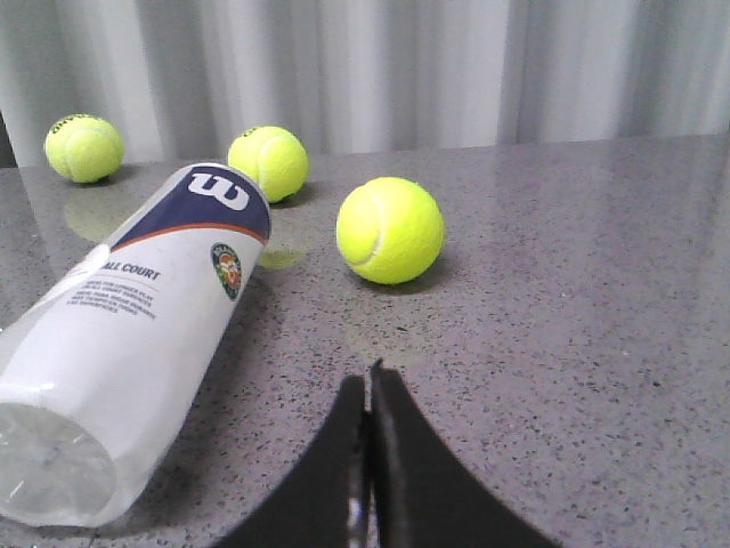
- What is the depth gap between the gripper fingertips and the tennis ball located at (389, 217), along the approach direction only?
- 0.205 m
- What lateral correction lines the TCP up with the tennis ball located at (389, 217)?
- right 0.014 m
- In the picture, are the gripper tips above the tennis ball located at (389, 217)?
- no
